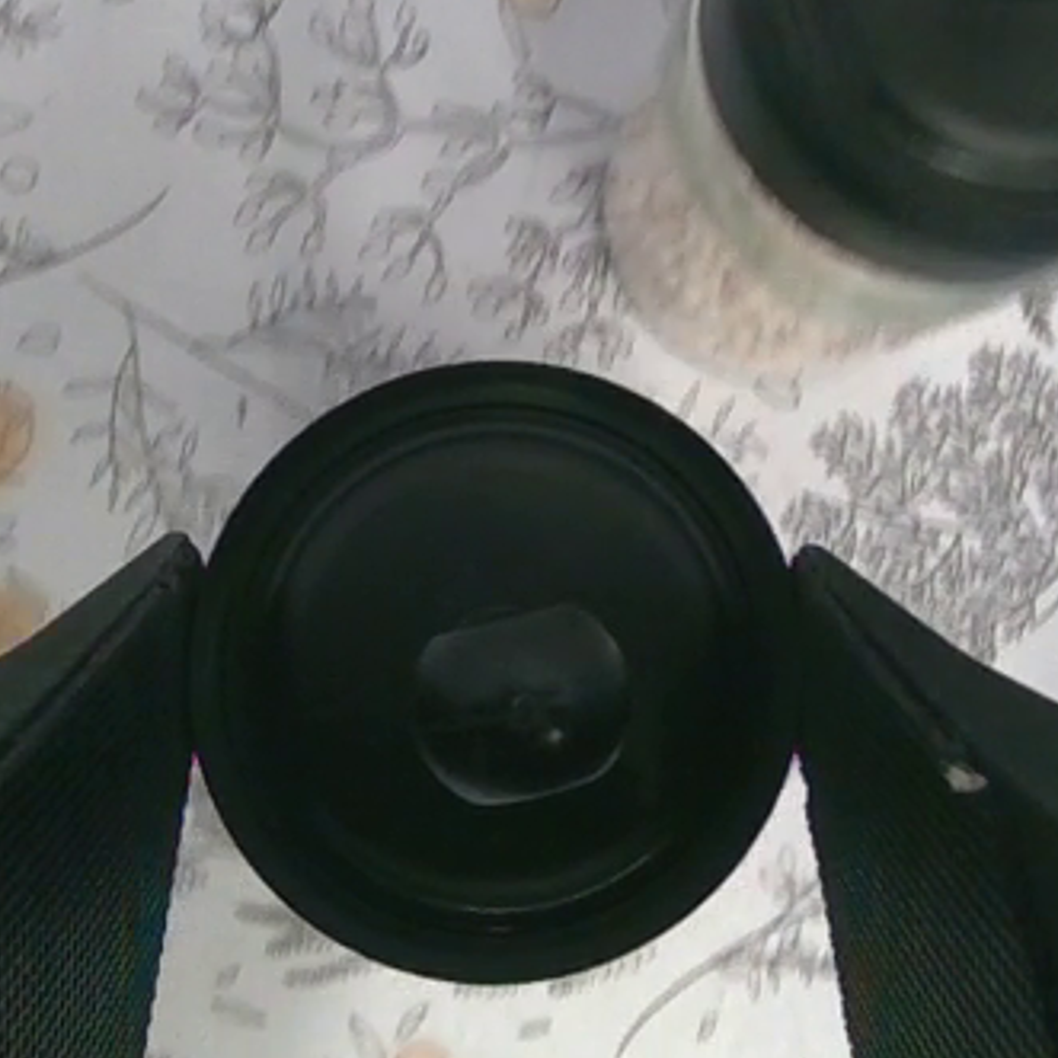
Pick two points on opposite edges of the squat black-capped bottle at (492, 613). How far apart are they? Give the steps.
Actual size ≈ 6.0 cm
Edges: (492, 365), (492, 982)
Apparent size = 982 - 365 = 617 px
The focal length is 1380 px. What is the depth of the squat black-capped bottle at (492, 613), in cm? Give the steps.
Distance from the camera = focal length * actual size / apparent size = 1380 * 6.0 / 617 = 13.4 cm
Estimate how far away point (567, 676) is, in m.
0.130
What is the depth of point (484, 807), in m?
0.132
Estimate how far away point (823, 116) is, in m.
0.146
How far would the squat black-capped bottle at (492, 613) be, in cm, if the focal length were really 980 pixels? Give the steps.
Distance from the camera = focal length * actual size / apparent size = 980 * 6.0 / 617 = 9.5 cm
